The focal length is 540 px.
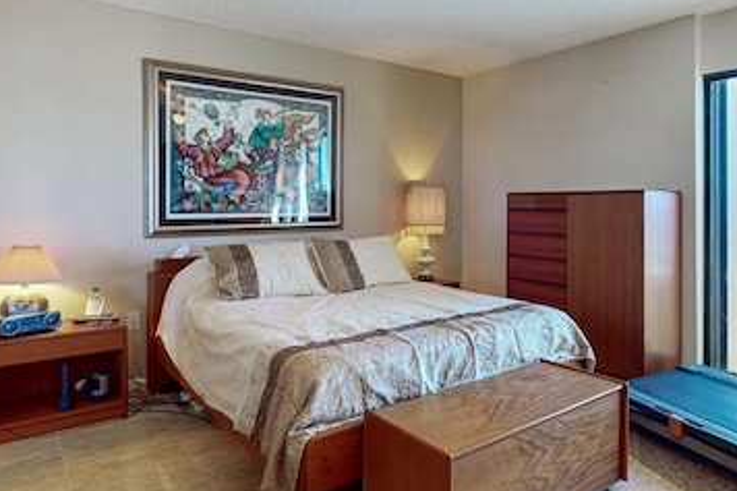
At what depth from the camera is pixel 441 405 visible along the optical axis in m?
2.04

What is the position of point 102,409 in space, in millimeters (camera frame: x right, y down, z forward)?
(-1539, 960, 3113)

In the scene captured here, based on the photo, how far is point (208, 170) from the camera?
12.6 ft

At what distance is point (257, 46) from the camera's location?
4.11 metres

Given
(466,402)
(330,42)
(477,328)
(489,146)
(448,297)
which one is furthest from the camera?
(489,146)

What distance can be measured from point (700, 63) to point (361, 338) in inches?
120

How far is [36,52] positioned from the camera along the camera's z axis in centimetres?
331

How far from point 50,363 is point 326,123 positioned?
2.57 m

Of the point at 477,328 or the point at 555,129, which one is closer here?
the point at 477,328

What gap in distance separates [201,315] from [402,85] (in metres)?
2.94

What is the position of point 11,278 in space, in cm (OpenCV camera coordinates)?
(-185, 19, 286)

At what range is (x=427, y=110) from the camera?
5.09 m

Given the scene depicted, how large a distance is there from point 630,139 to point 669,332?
4.62 feet

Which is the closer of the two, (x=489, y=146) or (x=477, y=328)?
(x=477, y=328)

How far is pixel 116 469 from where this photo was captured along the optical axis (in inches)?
99.4

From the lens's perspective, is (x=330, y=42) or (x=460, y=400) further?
(x=330, y=42)

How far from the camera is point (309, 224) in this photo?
431cm

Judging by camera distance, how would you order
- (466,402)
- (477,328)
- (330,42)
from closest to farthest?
1. (466,402)
2. (477,328)
3. (330,42)

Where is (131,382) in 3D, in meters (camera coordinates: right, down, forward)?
(-1.56, 0.91, 3.55)

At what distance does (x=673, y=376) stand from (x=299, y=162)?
2947 mm

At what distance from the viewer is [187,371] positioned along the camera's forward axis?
2.85 m

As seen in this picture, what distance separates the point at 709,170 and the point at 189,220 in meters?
3.53

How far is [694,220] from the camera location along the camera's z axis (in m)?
3.61
